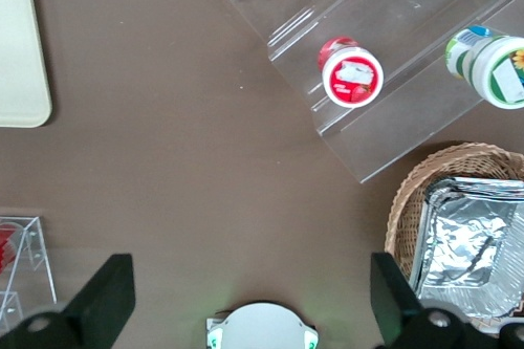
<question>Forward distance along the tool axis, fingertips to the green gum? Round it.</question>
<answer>Roughly 16 cm</answer>
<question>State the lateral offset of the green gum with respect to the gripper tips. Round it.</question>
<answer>Right by 18 cm</answer>
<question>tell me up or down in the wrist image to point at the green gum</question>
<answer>Up</answer>
